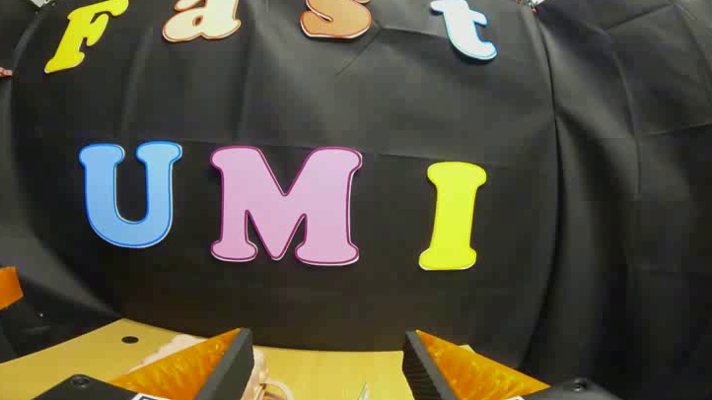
Input: How far away does the spot at pixel (x=379, y=233) sit from the point where this was shot?
Output: Approx. 75.2 centimeters
Input: Estimate depth: the spot at pixel (x=288, y=183).
Output: Approx. 71.7 centimeters
Input: Tell me the distance between the spot at pixel (x=314, y=3) and the spot at pixel (x=478, y=41).
Output: Approx. 51.8 centimeters
Input: Please compute the straight-line distance between the spot at pixel (x=108, y=308) and the spot at pixel (x=374, y=62).
Output: Approx. 112.1 centimeters
Input: how far away is the spot at pixel (x=288, y=183) from the spot at pixel (x=379, y=233)
Output: Approx. 25.2 centimeters
